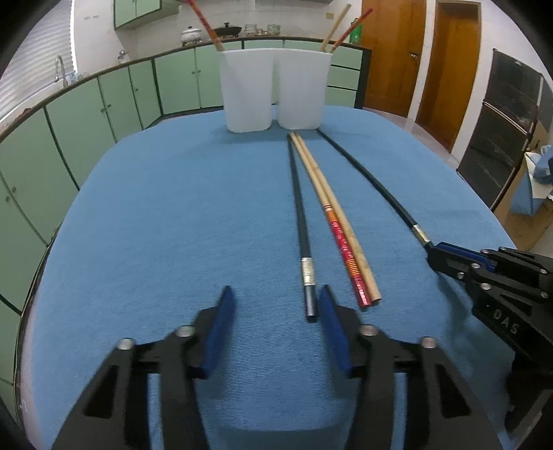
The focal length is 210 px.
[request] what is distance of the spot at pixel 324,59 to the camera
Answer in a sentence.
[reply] It's 0.195 m away.
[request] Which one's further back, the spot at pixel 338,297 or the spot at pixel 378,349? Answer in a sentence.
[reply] My answer is the spot at pixel 338,297.
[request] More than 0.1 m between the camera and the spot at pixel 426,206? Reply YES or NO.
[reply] YES
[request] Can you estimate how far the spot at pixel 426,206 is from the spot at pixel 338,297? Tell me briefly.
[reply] About 0.155 m.
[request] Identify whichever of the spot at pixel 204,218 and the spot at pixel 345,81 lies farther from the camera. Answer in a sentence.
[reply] The spot at pixel 345,81, it's more distant.
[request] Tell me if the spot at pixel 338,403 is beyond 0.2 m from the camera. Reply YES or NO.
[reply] NO
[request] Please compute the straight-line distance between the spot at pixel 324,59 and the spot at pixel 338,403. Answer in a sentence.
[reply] I'd say 0.333 m.
